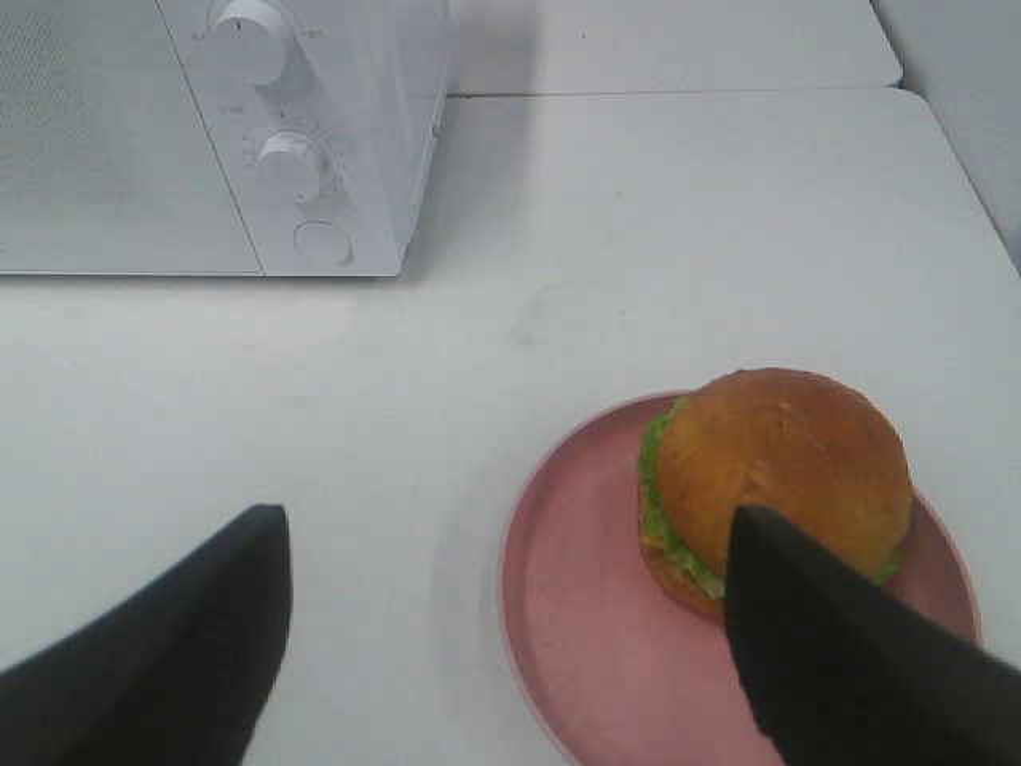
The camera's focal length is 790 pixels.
To pan the camera from the round button at pixel (323, 241) toward the burger, which way should it turn, right or left? -> right
Sorting items by how far they are from the camera, closest first, does the round button at pixel (323, 241) come after the burger? -> yes
Which direction, left or right from the camera's perspective, does the round button at pixel (323, 241) travel if someone pushes it directly away from the burger? -> left
